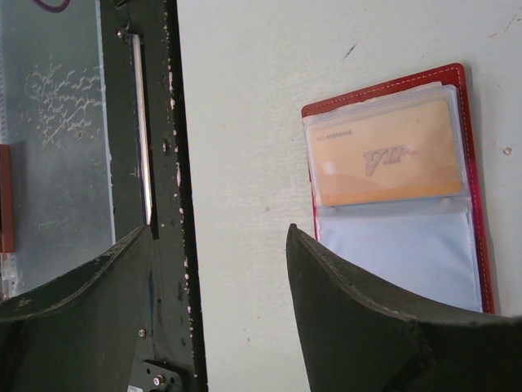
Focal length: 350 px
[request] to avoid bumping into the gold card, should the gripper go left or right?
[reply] Left.
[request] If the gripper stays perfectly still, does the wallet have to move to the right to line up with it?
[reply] Nope.
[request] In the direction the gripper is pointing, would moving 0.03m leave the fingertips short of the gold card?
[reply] Yep.
